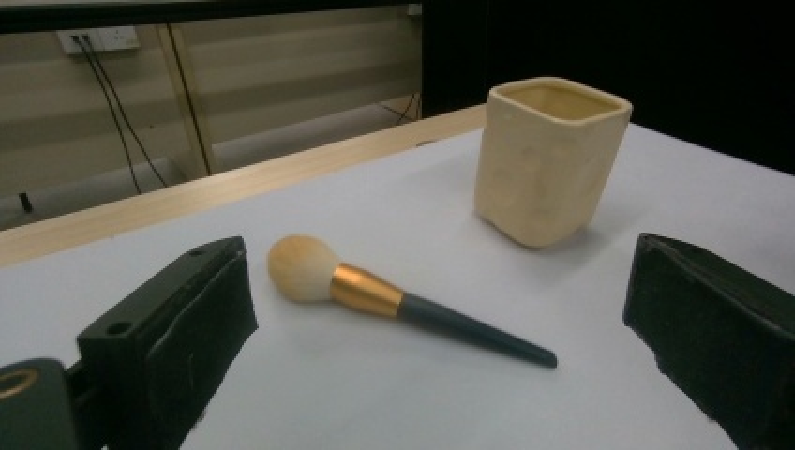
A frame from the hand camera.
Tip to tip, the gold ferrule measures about 0.045 m.
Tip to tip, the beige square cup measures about 0.134 m.
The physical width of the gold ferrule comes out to 0.024 m.
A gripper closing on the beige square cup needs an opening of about 0.096 m.
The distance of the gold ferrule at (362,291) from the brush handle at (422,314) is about 0.040 m.
